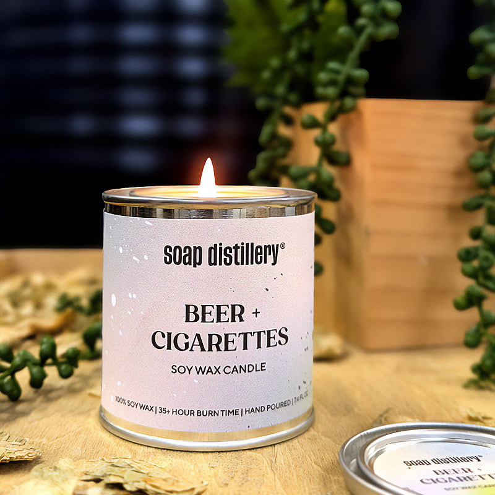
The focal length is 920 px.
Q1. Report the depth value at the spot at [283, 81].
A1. Its depth is about 48.8 centimeters.

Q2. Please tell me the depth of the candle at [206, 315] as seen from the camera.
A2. It's about 32.2 centimeters away.

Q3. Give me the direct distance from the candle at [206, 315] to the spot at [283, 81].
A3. About 20.3 centimeters apart.

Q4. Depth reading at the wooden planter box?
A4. Roughly 45.2 centimeters.

